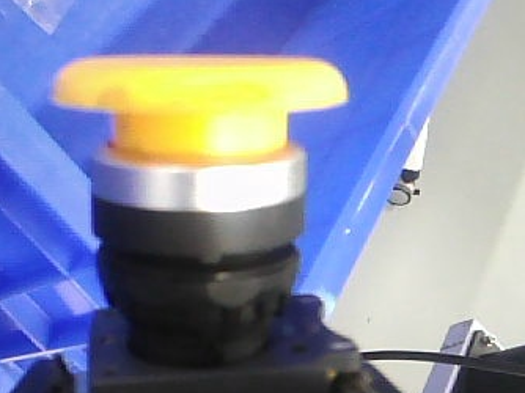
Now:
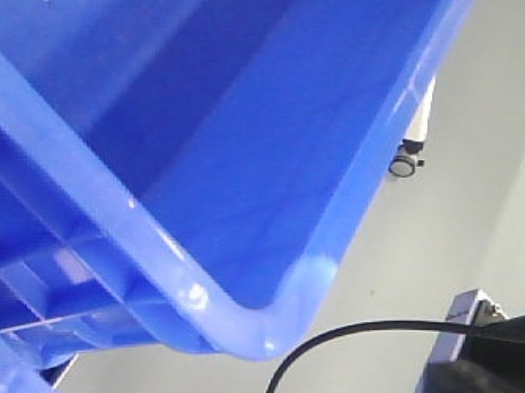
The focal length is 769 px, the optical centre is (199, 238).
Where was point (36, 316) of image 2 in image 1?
[37, 347]
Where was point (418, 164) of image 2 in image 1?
[414, 192]
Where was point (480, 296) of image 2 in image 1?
[475, 326]
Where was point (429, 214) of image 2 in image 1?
[425, 242]
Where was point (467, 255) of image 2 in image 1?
[463, 283]
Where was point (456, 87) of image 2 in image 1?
[451, 116]
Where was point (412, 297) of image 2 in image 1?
[408, 325]
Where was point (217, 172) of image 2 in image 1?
hidden
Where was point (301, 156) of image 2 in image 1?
hidden
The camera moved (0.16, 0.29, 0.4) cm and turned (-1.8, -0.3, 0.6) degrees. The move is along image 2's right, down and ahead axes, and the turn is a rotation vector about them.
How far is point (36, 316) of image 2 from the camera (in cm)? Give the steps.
In image 1: (37, 347)
Lens distortion: small
Corrected for the turn = (37, 347) rotated by (1.8, 0.3, -0.6) degrees = (43, 324)
Shift in y = 324 - 316 = 8 px, too small to triangulate
Depth ~ 27.1 cm
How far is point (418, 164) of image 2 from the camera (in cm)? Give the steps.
In image 1: (414, 192)
Lens distortion: small
Corrected for the turn = (414, 192) rotated by (1.8, 0.3, -0.6) degrees = (418, 165)
Shift in y = 165 - 164 = 1 px, too small to triangulate
Depth ~ 174.5 cm
